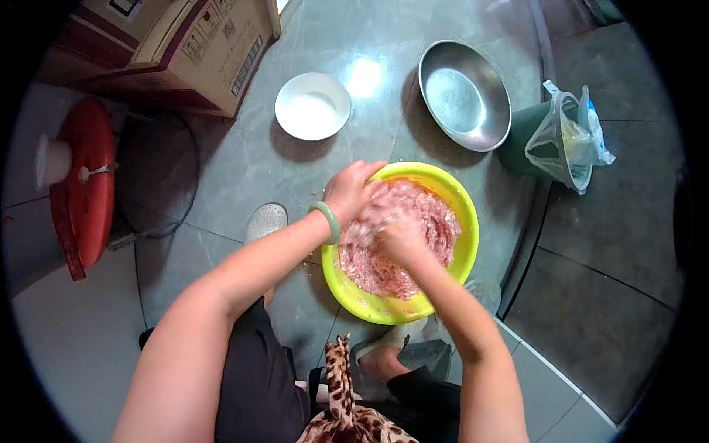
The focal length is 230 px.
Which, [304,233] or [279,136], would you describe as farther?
[279,136]

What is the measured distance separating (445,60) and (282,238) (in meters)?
0.592

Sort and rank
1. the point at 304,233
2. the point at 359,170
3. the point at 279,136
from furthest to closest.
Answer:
the point at 279,136 > the point at 359,170 > the point at 304,233

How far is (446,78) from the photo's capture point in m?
0.499

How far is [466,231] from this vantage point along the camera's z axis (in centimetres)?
47.2

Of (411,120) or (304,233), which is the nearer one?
(304,233)

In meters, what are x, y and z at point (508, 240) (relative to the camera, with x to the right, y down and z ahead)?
(0.565, 0.069, 0.635)

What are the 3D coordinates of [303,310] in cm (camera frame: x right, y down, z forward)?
(-11.2, 24.3, 56.8)

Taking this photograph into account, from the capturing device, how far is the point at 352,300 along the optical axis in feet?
1.472

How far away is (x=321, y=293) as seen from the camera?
1.862 ft

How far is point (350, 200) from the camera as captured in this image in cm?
35.7

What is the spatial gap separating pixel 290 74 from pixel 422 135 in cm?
36.3

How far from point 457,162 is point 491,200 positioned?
18.4 cm

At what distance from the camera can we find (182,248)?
0.481 meters

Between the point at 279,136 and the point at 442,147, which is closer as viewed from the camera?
the point at 279,136

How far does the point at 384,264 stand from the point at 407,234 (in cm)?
11.4

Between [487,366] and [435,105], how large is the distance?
23.03 inches

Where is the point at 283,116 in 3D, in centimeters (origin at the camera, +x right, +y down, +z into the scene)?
(-12.3, -20.8, 41.0)

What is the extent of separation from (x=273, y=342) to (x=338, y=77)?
1.832ft

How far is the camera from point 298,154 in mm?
494

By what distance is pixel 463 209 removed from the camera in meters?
0.456

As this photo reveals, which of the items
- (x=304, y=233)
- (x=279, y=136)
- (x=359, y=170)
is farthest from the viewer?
(x=279, y=136)

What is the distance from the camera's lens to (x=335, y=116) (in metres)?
0.462
